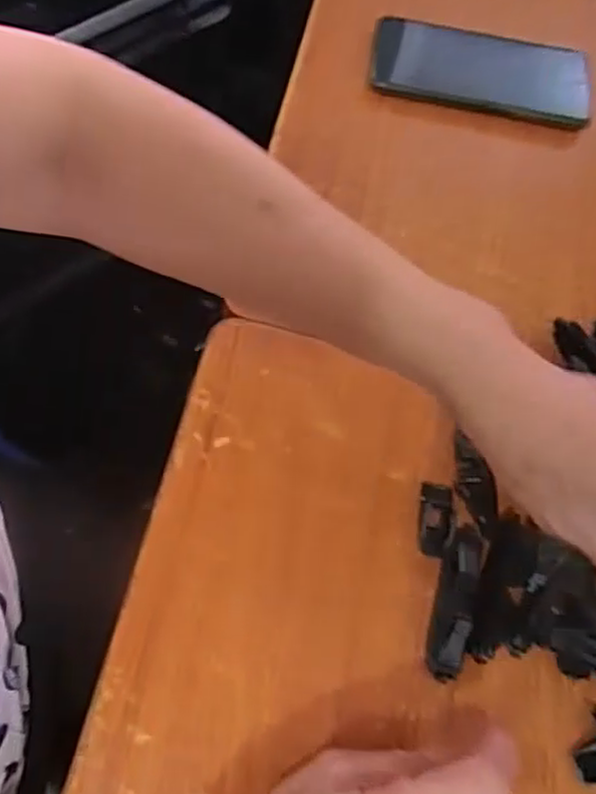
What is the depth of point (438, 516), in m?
0.394
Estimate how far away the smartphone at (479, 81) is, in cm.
55.3
